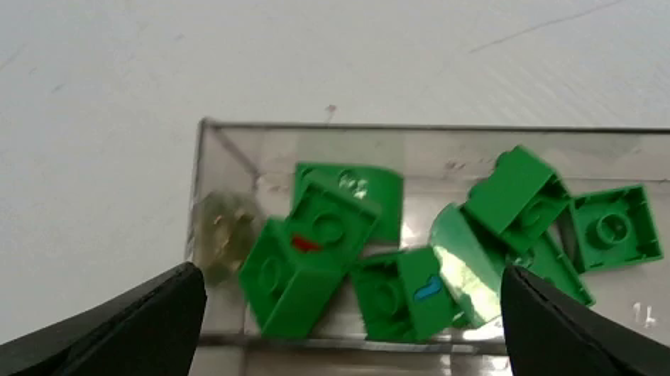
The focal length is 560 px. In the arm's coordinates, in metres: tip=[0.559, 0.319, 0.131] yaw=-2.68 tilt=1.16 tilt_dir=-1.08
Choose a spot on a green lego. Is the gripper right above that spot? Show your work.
Green lego: pixel (287, 283)
Where the gripper would land: (367, 307)
Error right in the picture ~ -0.028 m
Error up in the picture ~ 0.006 m
Picture right, in the arm's axes = (cos(yaw), sin(yaw)) = (cos(-2.68), sin(-2.68)) = (-0.895, -0.445)
Picture up, in the arm's axes = (-sin(yaw), cos(yaw)) = (0.445, -0.895)
Move = error right * picture right + error up * picture up = -0.028 * (-0.895, -0.445) + 0.006 * (0.445, -0.895) = (0.028, 0.007) m
Goal = tip + move = (0.559, 0.319) + (0.028, 0.007) = (0.587, 0.326) m
Distance to move = sqrt(0.028**2 + 0.007**2) = 0.029 m
Lined up (within 0.02 m)? 0.029 >= 0.02, so no
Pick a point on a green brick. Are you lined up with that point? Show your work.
Green brick: pixel (609, 226)
Where the gripper would land: (367, 307)
Error right in the picture ~ 0.100 m
Error up in the picture ~ 0.035 m
Picture right, in the arm's axes = (cos(yaw), sin(yaw)) = (cos(-2.68), sin(-2.68)) = (-0.895, -0.445)
Picture up, in the arm's axes = (-sin(yaw), cos(yaw)) = (0.445, -0.895)
Move = error right * picture right + error up * picture up = 0.100 * (-0.895, -0.445) + 0.035 * (0.445, -0.895) = (-0.074, -0.076) m
Goal = tip + move = (0.559, 0.319) + (-0.074, -0.076) = (0.485, 0.243) m
Distance to move = sqrt((-0.074)**2 + (-0.076)**2) = 0.106 m
Lined up (within 0.02 m)? 0.106 >= 0.02, so no
